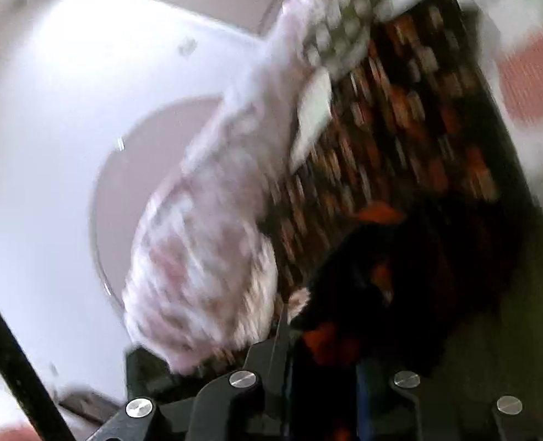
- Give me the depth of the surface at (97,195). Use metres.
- ~1.580 metres.
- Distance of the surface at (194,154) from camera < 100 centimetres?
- Yes.
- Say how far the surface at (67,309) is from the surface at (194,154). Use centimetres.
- ~114.5 centimetres.
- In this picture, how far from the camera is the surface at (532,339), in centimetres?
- ~12.8 centimetres.
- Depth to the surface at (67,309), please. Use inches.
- ~54.6 inches.
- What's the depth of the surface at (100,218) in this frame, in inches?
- ~60.9 inches.
